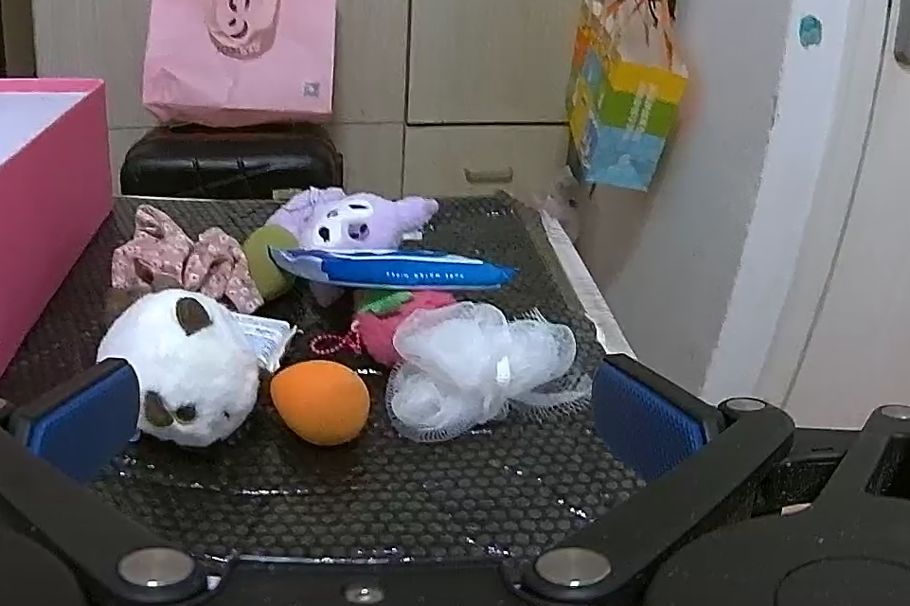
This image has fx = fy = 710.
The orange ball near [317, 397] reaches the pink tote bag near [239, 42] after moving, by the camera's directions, 180 millimetres to the left, 354 millimetres up and 806 millimetres forward.
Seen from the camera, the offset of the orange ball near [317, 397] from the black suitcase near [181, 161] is 265 millimetres to the right, 158 millimetres down and 778 millimetres back.
